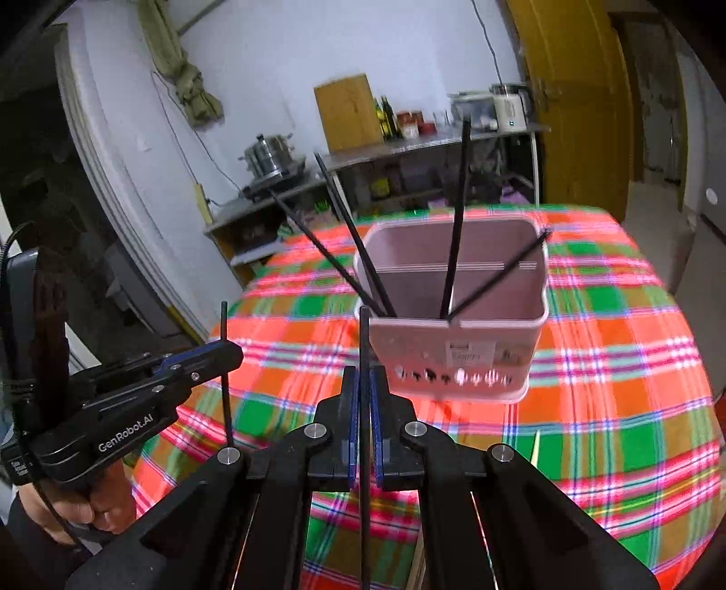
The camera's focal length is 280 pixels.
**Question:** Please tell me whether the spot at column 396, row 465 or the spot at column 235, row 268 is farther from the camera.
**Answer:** Looks like the spot at column 235, row 268.

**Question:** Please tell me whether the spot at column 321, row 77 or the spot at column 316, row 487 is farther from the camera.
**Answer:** Looks like the spot at column 321, row 77.

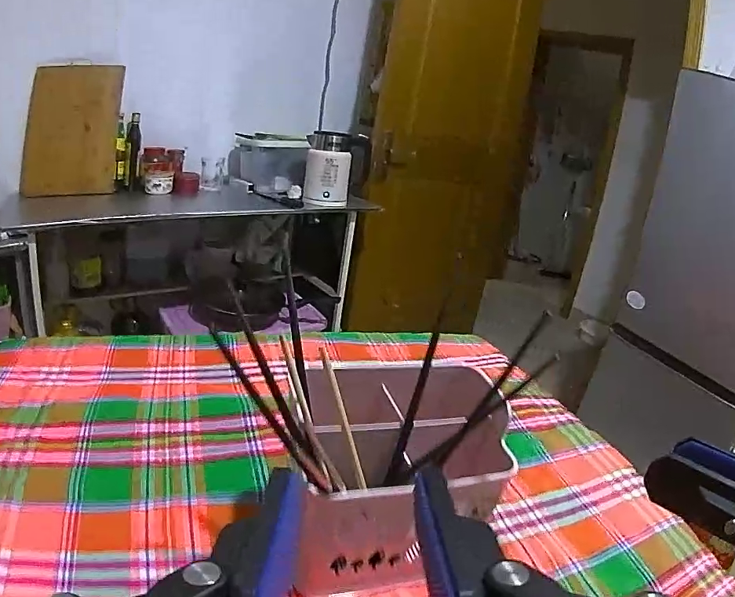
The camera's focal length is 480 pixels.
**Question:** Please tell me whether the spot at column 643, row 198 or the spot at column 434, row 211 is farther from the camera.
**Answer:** Looks like the spot at column 643, row 198.

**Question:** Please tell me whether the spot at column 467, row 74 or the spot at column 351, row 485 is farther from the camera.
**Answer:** Looks like the spot at column 467, row 74.

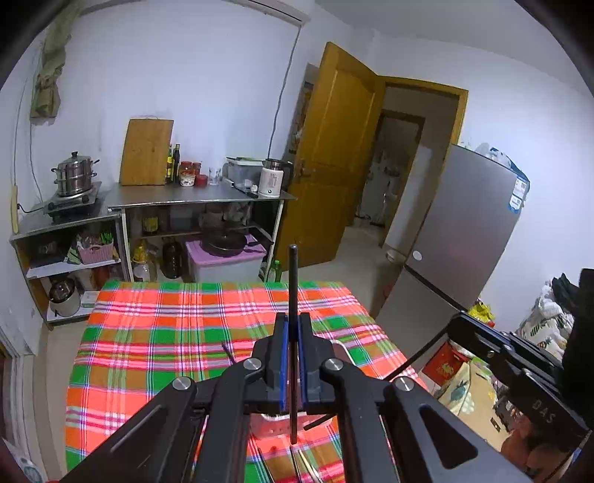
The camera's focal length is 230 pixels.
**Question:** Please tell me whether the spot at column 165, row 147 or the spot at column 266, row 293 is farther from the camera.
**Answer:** Looks like the spot at column 165, row 147.

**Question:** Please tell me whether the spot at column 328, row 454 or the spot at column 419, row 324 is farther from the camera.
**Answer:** Looks like the spot at column 419, row 324.

